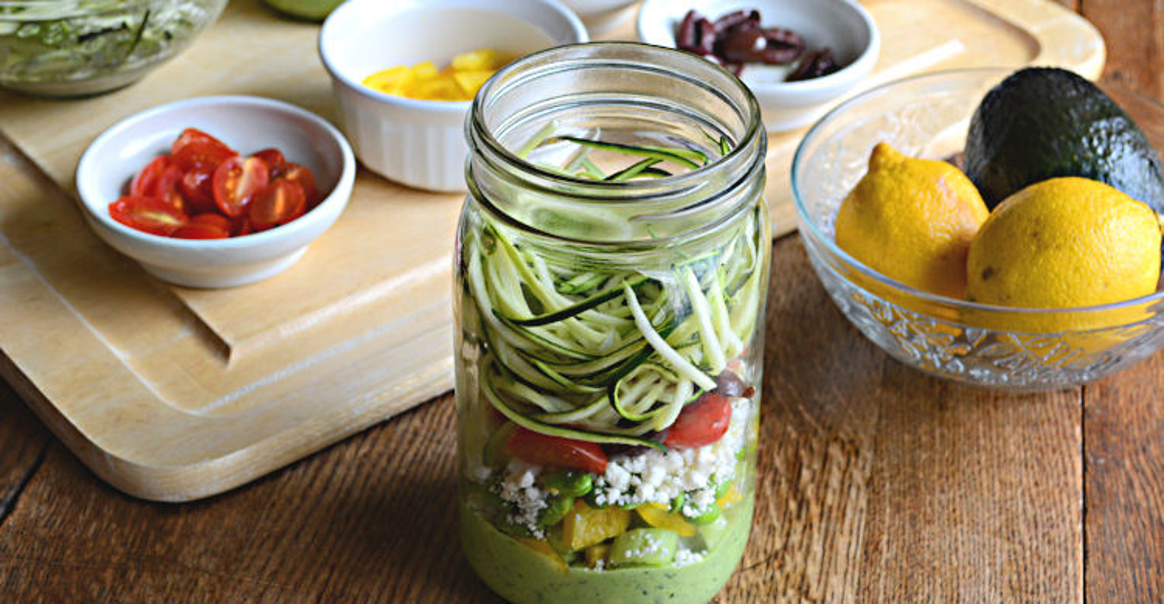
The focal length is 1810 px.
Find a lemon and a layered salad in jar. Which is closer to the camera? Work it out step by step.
Lemon: pixel (911, 221), depth ≈ 67.1 cm
Layered salad in jar: pixel (610, 398), depth ≈ 54.9 cm
Depths: 54.9 < 67.1
Closer to the camera: layered salad in jar
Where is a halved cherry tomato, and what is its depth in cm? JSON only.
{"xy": [557, 452], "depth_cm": 56.7}
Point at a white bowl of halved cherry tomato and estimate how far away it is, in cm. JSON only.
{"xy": [216, 187], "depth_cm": 73.8}
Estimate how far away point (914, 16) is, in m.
0.92
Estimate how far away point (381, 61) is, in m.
0.83
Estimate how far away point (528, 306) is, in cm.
55.8
